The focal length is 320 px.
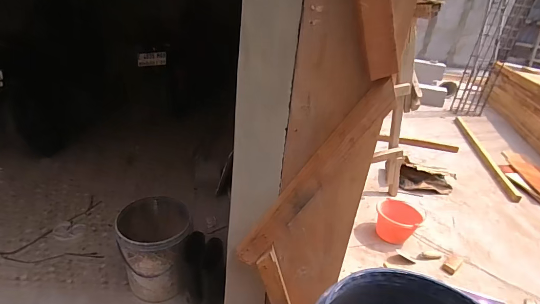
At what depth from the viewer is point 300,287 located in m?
0.983

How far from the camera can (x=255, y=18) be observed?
0.633 m

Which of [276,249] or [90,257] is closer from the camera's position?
[276,249]

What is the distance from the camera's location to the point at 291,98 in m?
0.708

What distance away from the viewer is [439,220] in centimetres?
212.1

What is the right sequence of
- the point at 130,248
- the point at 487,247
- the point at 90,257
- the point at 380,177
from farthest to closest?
the point at 380,177 → the point at 487,247 → the point at 90,257 → the point at 130,248

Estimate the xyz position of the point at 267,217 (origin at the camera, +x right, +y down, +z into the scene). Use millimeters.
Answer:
(-6, 166, 814)

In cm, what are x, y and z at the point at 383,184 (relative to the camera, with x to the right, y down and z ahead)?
(86.8, 25.3, 251.5)

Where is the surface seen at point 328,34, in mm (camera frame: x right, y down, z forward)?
(114, -228, 650)

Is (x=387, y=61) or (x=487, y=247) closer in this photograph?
(x=387, y=61)

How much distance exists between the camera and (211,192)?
2168 mm

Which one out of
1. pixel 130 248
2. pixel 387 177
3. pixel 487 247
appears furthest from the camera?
pixel 387 177

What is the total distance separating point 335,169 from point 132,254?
3.181ft

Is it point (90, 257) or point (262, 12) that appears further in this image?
point (90, 257)

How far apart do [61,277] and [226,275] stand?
3.452 feet

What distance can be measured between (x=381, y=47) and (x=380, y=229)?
4.715 ft

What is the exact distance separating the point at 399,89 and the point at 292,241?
1.462 metres

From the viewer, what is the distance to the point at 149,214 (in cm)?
151.1

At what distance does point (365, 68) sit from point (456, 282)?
1473 millimetres

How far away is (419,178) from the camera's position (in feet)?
7.847

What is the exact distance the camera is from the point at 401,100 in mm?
2047

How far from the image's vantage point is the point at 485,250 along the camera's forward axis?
6.238 ft

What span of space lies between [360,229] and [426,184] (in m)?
0.781
